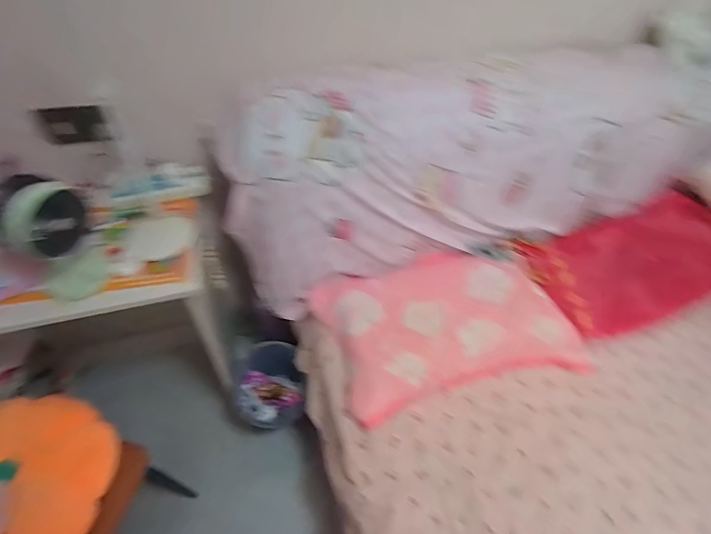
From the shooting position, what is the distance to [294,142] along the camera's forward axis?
3.044 ft

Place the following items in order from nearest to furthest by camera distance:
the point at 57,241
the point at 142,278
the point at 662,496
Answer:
the point at 57,241 → the point at 142,278 → the point at 662,496

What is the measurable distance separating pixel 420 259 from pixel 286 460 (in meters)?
0.788

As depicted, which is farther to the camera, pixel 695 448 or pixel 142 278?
pixel 695 448

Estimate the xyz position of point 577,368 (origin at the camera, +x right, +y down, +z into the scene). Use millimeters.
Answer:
(618, 283, 1111)

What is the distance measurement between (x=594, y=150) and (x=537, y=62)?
33.0cm

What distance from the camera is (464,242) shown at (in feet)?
3.987

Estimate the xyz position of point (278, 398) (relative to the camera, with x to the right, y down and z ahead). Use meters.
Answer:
(-0.252, 0.429, 1.301)

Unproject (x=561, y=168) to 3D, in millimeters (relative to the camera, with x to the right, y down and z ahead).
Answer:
(609, -292, 1183)

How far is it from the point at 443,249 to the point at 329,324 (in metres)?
0.428

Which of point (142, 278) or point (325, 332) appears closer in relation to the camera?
point (142, 278)

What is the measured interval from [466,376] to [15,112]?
116.6 cm

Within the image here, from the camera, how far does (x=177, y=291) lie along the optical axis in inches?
33.49

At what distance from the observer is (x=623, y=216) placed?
1.283m

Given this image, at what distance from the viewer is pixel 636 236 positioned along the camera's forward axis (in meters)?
1.261

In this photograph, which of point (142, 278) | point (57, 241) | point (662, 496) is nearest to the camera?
point (57, 241)

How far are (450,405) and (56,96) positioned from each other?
3.873 ft

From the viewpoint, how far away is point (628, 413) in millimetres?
1021

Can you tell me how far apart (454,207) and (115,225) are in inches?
34.44

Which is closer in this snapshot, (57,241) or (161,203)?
(57,241)

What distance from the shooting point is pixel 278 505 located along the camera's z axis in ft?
4.148

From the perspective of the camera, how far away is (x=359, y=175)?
39.50 inches

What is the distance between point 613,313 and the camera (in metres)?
1.205
